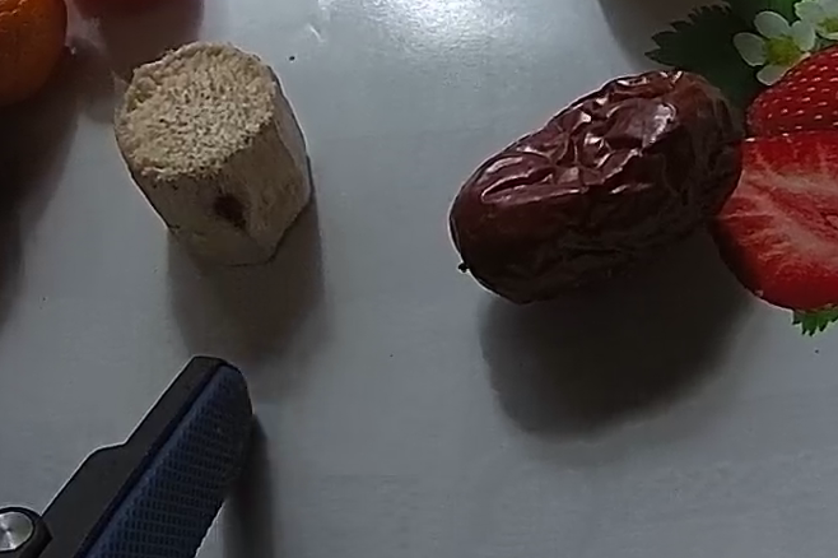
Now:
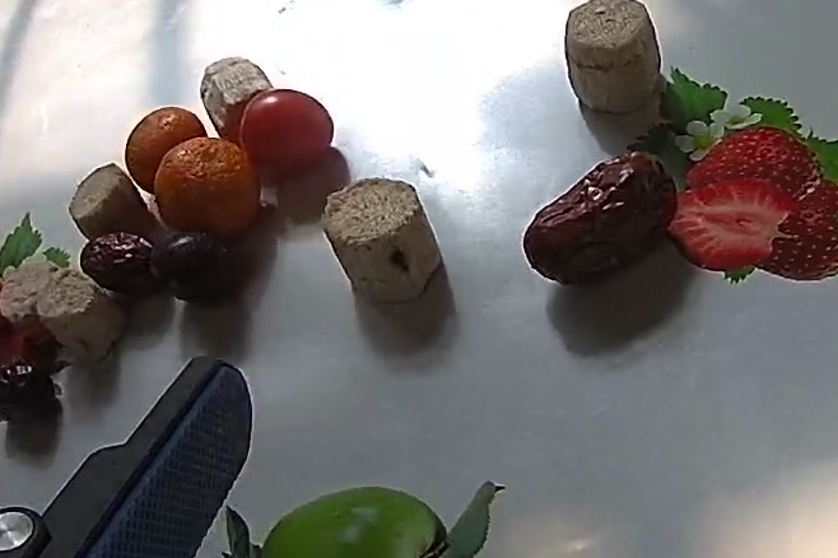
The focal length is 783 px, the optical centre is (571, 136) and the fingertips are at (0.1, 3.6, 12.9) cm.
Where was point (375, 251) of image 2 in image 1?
[185, 193]
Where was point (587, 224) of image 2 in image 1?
[576, 215]
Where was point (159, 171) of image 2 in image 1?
out of view
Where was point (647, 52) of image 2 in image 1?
out of view
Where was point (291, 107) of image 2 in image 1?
out of view
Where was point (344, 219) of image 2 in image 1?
[148, 122]
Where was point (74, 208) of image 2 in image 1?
out of view
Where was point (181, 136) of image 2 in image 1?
out of view
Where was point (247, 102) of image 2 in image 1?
out of view
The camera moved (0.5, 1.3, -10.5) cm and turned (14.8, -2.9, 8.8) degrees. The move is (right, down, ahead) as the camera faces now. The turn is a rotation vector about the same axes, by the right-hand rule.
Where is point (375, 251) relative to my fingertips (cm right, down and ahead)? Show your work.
In image 1: (185, 193)
Lens distortion: noticeable, but triangulation still works here
Corrected for the turn = (185, 193) rotated by (-14.8, 2.9, -8.8) degrees = (240, 460)
Shift in y = 460 - 251 = 209 px
Pixels from centre = 460 - 136 = 324 px
Depth = (focal length × move down - pixels from centre × move ahead) / shift = (783 × 1.3 - 324 × (-10.5)) / 209 = (1017.9 - (-3402)) / 209 = 4419.9 / 209 = 21.1 cm
Right of the camera ≈ -5.4 cm
Down from the camera ≈ 3.2 cm
From the fingertips = (right, down, depth) - fingertips = (-5.4, 3.2, 21.1) - (0.1, 3.6, 12.9) = (-5.5, -0.4, 8.2) cm
Between the fingers? no
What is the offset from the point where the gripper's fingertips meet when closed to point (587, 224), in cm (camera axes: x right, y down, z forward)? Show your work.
In image 1: (576, 215)
Lens distortion: small
Corrected for the turn = (576, 215) rotated by (-14.8, 2.9, -8.8) degrees = (646, 424)
Shift in y = 424 - 224 = 200 px
Pixels from centre = 424 - 136 = 288 px
Depth = (focal length × move down - pixels from centre × move ahead) / shift = (783 × 1.3 - 288 × (-10.5)) / 200 = (1017.9 - (-3024)) / 200 = 4041.9 / 200 = 20.2 cm
Right of the camera = (x - centre x) × depth / focal length = (587 - 571) × 20.2 / 783 = 0.4 cm
Down from the camera = (y - centre y) × depth / focal length = (224 - 136) × 20.2 / 783 = 2.3 cm
From the fingertips = (right, down, depth) - fingertips = (0.4, 2.3, 20.2) - (0.1, 3.6, 12.9) = (0.3, -1.3, 7.3) cm
Between the fingers? no
